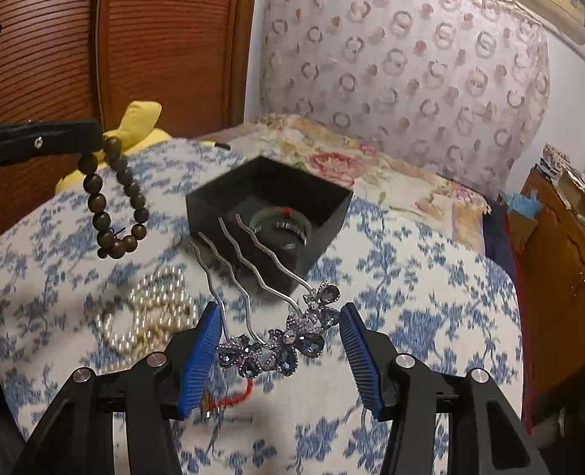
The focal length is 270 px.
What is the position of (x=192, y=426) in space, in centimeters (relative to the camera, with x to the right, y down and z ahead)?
(-6.8, 13.1, 14.0)

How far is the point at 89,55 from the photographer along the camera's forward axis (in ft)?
1.690

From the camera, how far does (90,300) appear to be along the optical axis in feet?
0.640

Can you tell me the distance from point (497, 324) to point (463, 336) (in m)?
0.069

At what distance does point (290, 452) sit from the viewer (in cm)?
13.6

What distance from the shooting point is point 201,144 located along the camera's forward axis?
474mm

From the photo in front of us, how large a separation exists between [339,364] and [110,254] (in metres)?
0.193

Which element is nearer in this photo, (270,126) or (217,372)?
(217,372)

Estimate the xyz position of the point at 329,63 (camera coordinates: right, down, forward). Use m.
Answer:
(0.303, -1.355, 1.732)

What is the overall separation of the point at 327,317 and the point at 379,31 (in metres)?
2.120

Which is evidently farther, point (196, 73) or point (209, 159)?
point (196, 73)

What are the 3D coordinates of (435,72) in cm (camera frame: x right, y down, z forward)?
(103.3, -118.4, 143.0)

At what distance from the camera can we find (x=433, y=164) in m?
1.825

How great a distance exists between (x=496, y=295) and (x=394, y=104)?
6.132ft

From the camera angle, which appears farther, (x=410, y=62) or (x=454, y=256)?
(x=410, y=62)

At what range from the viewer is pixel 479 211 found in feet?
3.344

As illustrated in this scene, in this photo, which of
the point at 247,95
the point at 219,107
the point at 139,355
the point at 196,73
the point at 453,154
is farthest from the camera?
the point at 247,95

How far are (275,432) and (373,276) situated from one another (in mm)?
184

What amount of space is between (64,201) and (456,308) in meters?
0.558

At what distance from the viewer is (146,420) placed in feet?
0.156

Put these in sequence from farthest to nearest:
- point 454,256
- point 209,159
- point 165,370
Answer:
1. point 209,159
2. point 454,256
3. point 165,370

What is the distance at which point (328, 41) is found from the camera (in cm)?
162.7

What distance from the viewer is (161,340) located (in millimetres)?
183
